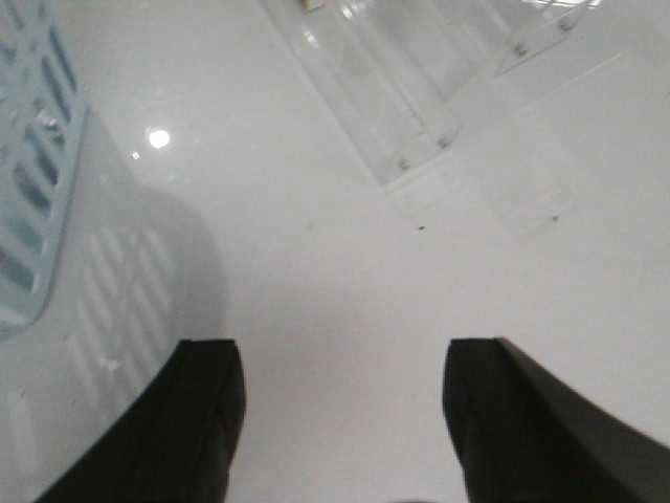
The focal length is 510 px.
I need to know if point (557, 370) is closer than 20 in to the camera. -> Yep.
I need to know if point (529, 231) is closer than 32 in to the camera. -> Yep.
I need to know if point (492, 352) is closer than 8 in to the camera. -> Yep.
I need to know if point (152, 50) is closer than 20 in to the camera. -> Yep.
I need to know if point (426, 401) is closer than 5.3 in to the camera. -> Nope.
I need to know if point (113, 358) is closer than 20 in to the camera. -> Yep.
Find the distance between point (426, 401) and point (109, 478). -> 9.6 in.
